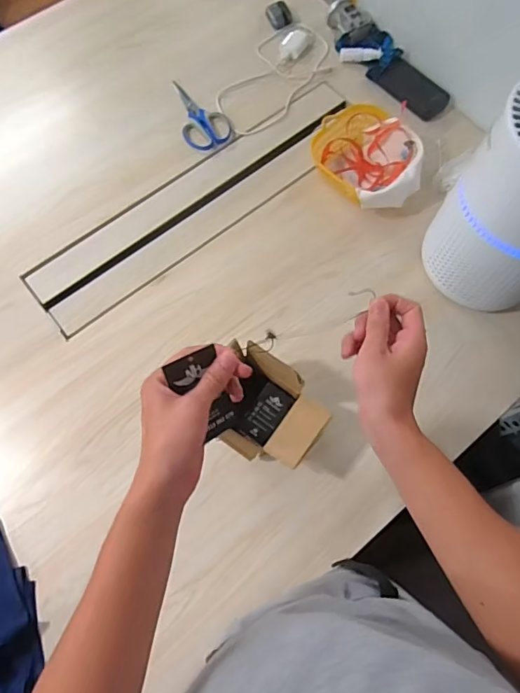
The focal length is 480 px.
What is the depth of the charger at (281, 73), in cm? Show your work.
Opposite edges: (235, 133), (327, 42)
Physical size ~ 26.2 cm
Size in the image = sqrt((327 - 235)**2 + (133 - 42)**2) = 129 px
Distance from the camera = focal length * physical size / size in the image = 480 * 26.2 / 129 = 97.5 cm
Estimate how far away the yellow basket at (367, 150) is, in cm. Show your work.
Opposite edges: (311, 155), (423, 155)
Physical size ~ 19.8 cm
Size in the image = 423 - 311 = 112 px
Distance from the camera = focal length * physical size / size in the image = 480 * 19.8 / 112 = 84.9 cm
